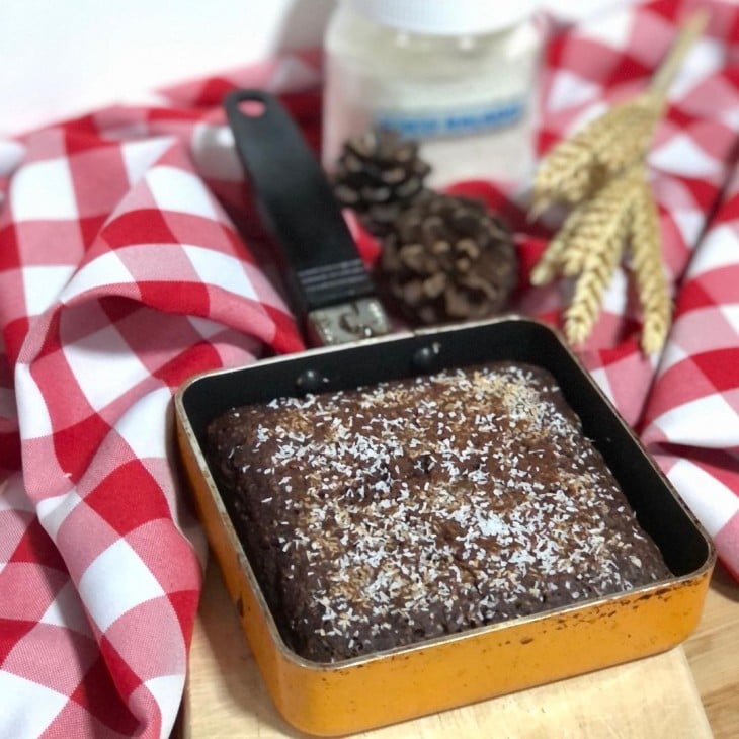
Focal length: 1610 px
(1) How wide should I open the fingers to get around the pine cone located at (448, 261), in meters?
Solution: 0.057 m
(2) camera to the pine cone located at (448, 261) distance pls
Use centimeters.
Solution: 66.8 cm
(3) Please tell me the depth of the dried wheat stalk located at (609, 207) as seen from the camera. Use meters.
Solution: 0.675 m
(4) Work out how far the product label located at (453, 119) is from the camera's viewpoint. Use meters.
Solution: 0.711 m
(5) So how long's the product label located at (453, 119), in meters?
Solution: 0.066 m
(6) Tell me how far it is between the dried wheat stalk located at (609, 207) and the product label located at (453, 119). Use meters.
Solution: 0.084 m
